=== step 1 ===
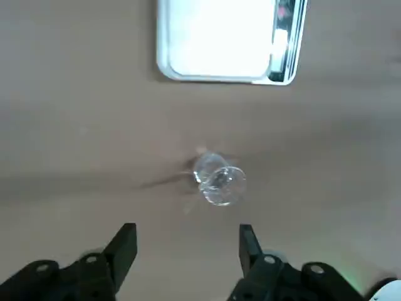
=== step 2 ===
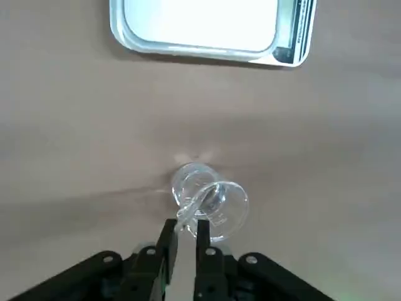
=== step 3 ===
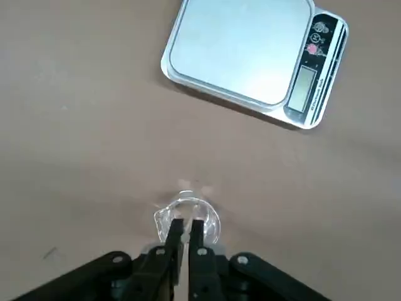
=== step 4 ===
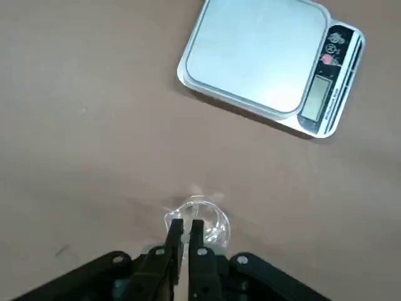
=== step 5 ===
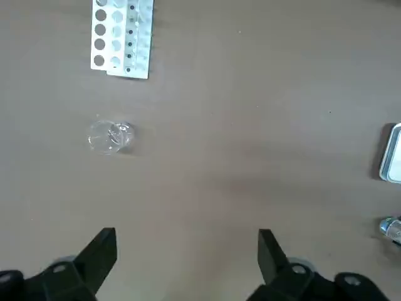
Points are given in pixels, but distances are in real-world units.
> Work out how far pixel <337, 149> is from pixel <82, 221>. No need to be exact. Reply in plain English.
The distance is about 71 centimeters.
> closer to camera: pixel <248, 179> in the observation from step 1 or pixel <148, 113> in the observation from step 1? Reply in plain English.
Pixel <148, 113> in the observation from step 1, by the look of it.
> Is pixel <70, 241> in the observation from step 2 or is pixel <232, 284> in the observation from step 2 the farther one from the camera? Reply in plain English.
Pixel <70, 241> in the observation from step 2 lies farther out.
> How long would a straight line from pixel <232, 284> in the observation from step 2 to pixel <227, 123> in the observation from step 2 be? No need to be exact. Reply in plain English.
Roughly 21 centimeters.
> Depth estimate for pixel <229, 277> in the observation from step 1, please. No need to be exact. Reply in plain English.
Maybe 47 centimeters.
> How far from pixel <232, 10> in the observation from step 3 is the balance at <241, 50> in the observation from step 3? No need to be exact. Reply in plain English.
Close to 5 centimeters.
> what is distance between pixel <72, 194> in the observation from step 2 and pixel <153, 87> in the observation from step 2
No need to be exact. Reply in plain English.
Around 13 centimeters.
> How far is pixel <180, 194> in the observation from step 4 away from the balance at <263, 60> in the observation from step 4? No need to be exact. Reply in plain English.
Estimated: 19 centimeters.
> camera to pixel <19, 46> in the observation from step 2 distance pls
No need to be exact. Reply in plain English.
That's 19 centimeters.
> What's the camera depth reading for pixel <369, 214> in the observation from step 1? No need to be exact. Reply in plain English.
53 centimeters, roughly.
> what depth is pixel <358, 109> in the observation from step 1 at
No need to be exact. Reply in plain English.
44 centimeters from the camera.
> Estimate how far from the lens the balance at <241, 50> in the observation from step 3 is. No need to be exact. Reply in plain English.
I'd estimate 27 centimeters.
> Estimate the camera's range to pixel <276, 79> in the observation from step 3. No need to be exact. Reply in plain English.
The camera is 27 centimeters from pixel <276, 79> in the observation from step 3.
